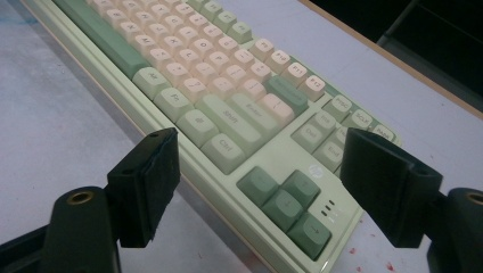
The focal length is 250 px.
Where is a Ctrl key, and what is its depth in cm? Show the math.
Location: (220, 149)
Endpoints: (210, 140), (236, 165)
Size in pixels = √((236 − 210)² + (165 − 140)²) = 36 px
Real size ≈ 2.1 cm
Depth = focal length × real size / size in pixels = 250 × 2.1 / 36 = 14.6 cm
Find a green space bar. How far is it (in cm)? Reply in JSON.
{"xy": [127, 58], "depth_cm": 17.0}
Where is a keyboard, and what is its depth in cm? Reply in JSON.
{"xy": [199, 77], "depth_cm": 18.2}
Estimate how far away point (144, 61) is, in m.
0.173
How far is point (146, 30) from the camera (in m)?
0.199
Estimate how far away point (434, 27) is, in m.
1.272
